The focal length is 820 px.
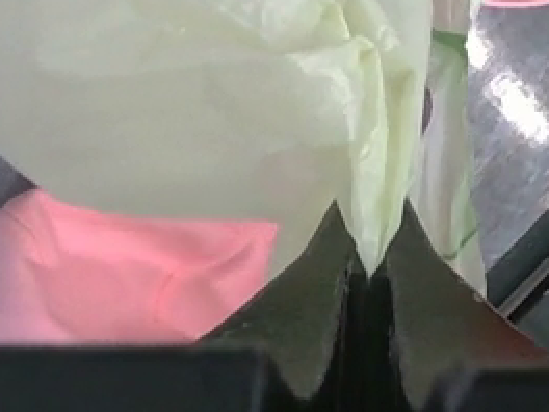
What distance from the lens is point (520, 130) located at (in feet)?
1.31

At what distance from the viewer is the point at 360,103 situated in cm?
11.9

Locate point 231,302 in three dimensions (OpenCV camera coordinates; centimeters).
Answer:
(-1.8, 4.1, 36.9)

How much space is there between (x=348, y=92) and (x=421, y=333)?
47mm

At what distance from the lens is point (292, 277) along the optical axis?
101mm

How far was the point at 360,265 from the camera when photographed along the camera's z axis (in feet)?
0.34

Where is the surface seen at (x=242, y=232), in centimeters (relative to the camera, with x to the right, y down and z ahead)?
(-1.3, 1.0, 35.2)

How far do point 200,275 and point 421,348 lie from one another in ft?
0.93

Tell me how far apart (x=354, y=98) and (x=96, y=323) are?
8.47 inches

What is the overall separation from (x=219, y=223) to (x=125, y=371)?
1.023 feet

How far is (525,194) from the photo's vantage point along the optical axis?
411mm

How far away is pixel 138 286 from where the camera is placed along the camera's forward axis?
33.7 cm

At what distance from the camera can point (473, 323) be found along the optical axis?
3.32 inches

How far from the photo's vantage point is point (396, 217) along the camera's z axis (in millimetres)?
121

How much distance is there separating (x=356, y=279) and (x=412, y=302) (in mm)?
10

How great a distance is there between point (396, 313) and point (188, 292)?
27.2 centimetres

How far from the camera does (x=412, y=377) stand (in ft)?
0.22

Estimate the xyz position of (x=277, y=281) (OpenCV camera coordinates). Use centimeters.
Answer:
(0.1, 0.9, 10.0)
